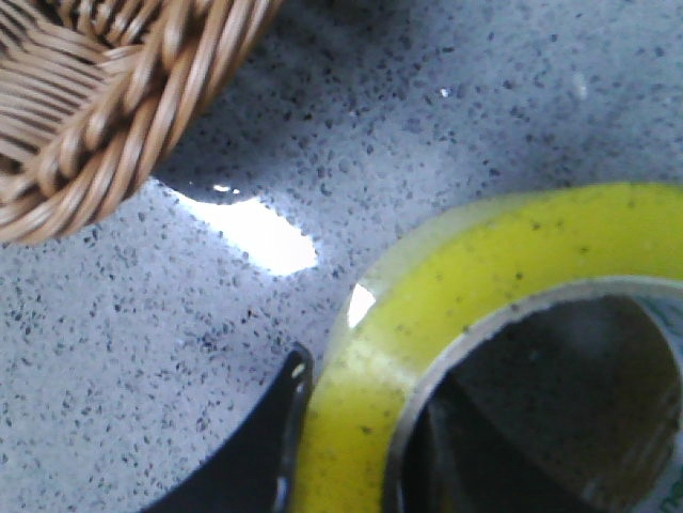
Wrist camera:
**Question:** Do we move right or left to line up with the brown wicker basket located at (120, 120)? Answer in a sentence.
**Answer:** To bring the tool in line with the brown wicker basket, nudge it left.

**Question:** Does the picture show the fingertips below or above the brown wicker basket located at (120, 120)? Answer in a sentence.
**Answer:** The fingertips appear below the brown wicker basket located at (120, 120) in the picture.

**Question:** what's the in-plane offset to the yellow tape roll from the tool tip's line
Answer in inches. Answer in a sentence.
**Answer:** Lining up the fingers on the yellow tape roll means moving them 1.0 inches right and 1.5 inches up.

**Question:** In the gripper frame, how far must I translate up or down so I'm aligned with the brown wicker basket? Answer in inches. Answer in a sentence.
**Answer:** Aligning the fingers with the brown wicker basket, as seen in the wrist camera, takes a vertical move of 2.3 inches up.

